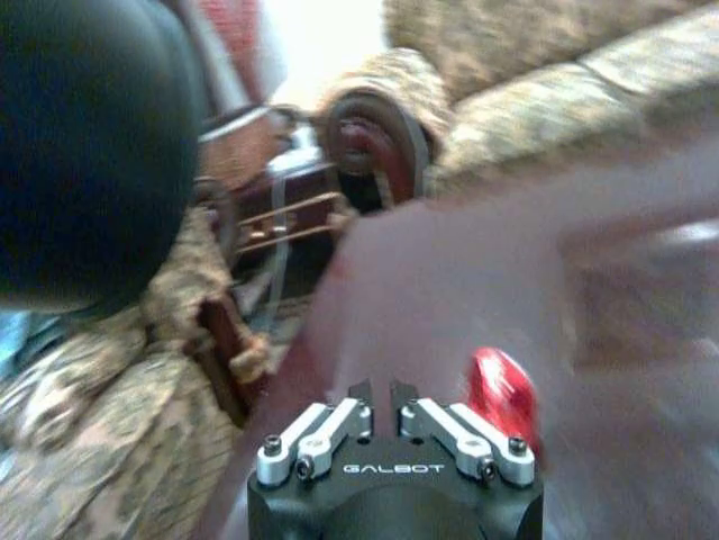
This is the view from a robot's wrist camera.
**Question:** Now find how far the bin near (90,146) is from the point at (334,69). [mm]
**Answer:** Approx. 1529 millimeters.

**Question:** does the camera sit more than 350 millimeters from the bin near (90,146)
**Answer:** No.

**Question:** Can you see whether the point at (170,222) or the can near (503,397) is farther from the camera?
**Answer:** The point at (170,222).

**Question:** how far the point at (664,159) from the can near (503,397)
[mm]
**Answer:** Approx. 469 millimeters.

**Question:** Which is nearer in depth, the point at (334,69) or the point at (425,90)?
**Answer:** The point at (425,90).

